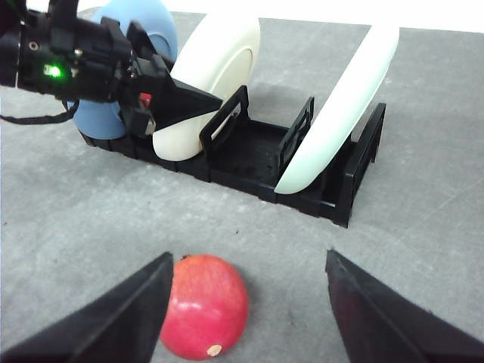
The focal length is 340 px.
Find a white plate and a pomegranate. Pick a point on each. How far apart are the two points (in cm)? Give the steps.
White plate: at (352, 94), depth ≈ 24.8 cm
Pomegranate: at (207, 313), depth ≈ 25.2 cm
Gap in the image plane ≈ 19.1 cm
Depth gap = 25.2 − 24.8 = 0.4 cm
Straight-line distance = √(gap in the image plane² + depth gap²) = √(19.1² + 0.4²) = 19.1 cm
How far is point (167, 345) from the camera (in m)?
0.26
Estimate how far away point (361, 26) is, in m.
0.66
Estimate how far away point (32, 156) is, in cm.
51.4
